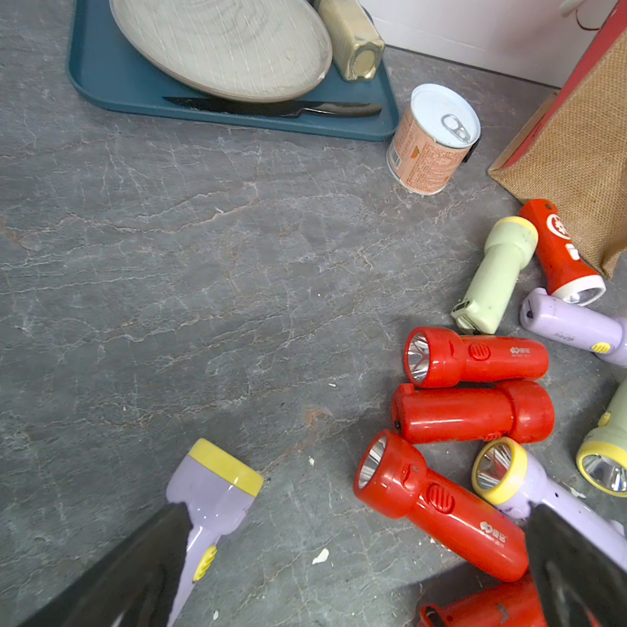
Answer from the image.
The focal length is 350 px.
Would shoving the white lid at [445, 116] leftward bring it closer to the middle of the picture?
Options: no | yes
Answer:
yes
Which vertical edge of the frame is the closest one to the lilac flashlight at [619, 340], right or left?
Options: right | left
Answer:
right
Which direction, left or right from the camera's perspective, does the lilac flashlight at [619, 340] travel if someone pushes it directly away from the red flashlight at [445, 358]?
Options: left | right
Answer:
right
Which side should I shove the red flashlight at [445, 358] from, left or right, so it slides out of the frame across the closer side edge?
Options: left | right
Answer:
left
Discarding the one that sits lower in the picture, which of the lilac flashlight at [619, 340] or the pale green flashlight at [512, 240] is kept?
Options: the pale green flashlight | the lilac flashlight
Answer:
the pale green flashlight
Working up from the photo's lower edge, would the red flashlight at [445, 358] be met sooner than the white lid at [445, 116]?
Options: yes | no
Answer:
yes
